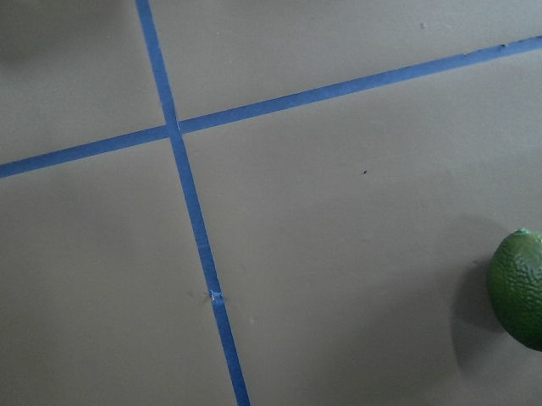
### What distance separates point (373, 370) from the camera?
I'd say 31.3 centimeters.

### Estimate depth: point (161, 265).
I'd say 30.5 centimeters.

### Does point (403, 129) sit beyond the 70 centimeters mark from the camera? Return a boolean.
false

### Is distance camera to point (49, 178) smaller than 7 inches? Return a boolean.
false

